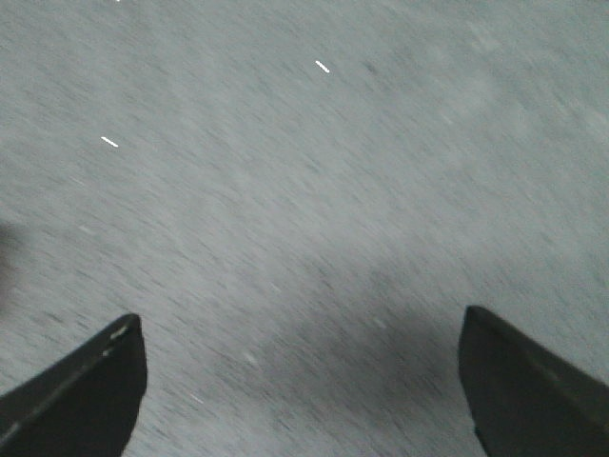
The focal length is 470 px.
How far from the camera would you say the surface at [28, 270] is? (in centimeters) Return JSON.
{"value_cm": 30.8}
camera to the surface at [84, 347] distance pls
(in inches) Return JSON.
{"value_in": 3.7}
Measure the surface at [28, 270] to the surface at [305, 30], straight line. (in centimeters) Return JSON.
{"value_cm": 29.3}
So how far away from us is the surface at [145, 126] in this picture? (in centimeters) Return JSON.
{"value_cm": 36.2}
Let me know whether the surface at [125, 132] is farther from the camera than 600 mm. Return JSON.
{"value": false}
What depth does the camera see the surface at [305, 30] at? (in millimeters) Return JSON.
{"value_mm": 420}
